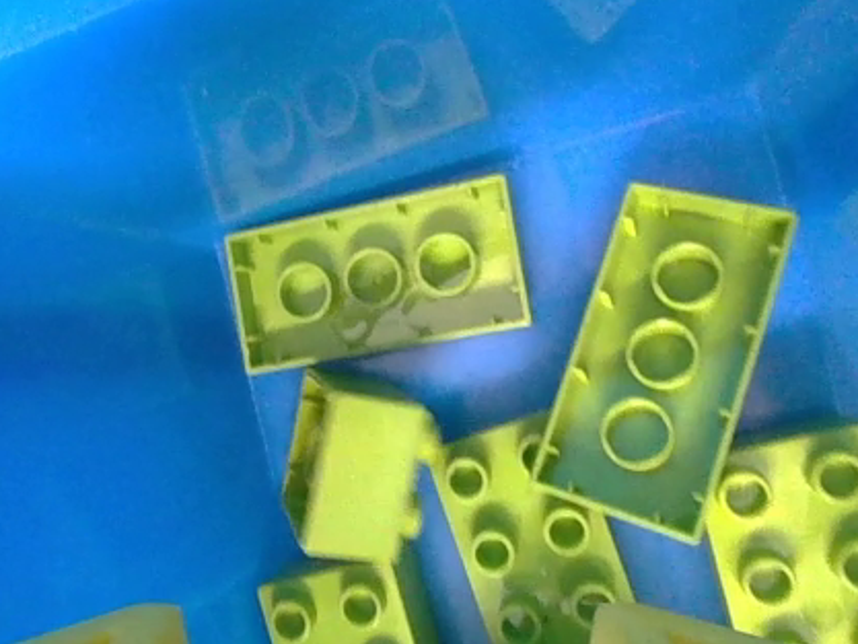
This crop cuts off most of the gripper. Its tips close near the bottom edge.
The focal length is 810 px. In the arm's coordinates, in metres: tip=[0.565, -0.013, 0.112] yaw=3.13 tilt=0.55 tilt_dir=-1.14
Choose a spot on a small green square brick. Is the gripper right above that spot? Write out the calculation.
Small green square brick: at (361, 443)
Going straight down, the gripper lands at: (478, 521)
Offset right in the picture ≈ -0.019 m
Offset up in the picture ≈ 0.018 m
Picture right, in the arm's axes = (cos(yaw), sin(yaw)) = (cos(3.13), sin(3.13)) = (-1.000, 0.012)
Picture up, in the arm's axes = (-sin(yaw), cos(yaw)) = (-0.012, -1.000)
Move = offset right · picture right + offset up · picture up = -0.019 · (-1.000, 0.012) + 0.018 · (-0.012, -1.000) = (0.019, -0.018) m
Target = tip + move = (0.565, -0.013) + (0.019, -0.018) = (0.584, -0.031) m
Length of the move = √(0.019² + (-0.018)²) = 0.026 m
Lined up (within 0.02 m)? 0.026 ≥ 0.02, so no
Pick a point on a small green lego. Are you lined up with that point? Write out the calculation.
Small green lego: at (657, 375)
Going straight down, the gripper lands at: (478, 521)
Offset right in the picture ≈ 0.036 m
Offset up in the picture ≈ 0.030 m
Picture right, in the arm's axes = (cos(yaw), sin(yaw)) = (cos(3.13), sin(3.13)) = (-1.000, 0.012)
Picture up, in the arm's axes = (-sin(yaw), cos(yaw)) = (-0.012, -1.000)
Move = offset right · picture right + offset up · picture up = 0.036 · (-1.000, 0.012) + 0.030 · (-0.012, -1.000) = (-0.036, -0.030) m
Target = tip + move = (0.565, -0.013) + (-0.036, -0.030) = (0.529, -0.043) m
Length of the move = √((-0.036)² + (-0.030)²) = 0.047 m
Lined up (within 0.02 m)? 0.047 ≥ 0.02, so no
